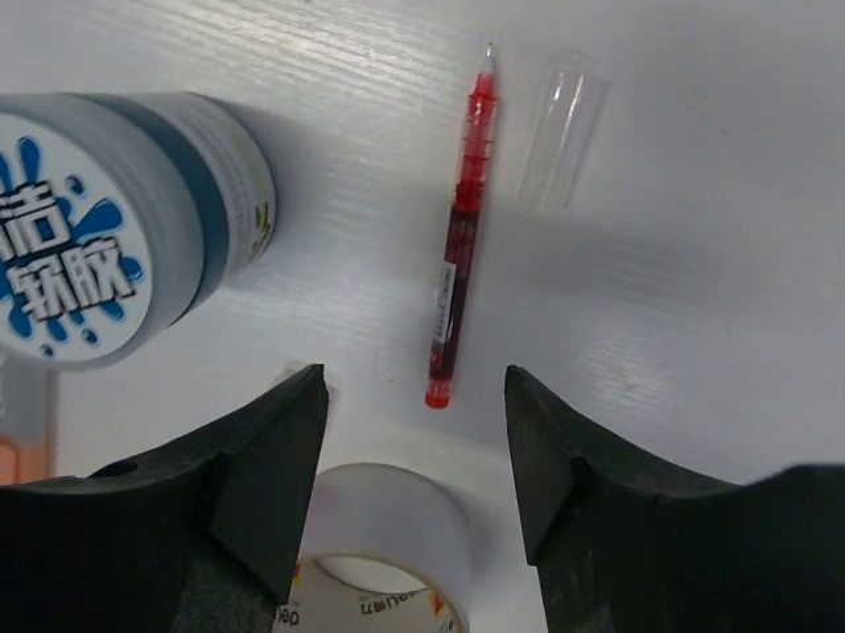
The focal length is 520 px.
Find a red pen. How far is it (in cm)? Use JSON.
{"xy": [482, 99], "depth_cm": 15.4}
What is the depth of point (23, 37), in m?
0.164
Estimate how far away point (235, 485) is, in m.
0.083
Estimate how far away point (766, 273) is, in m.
0.170
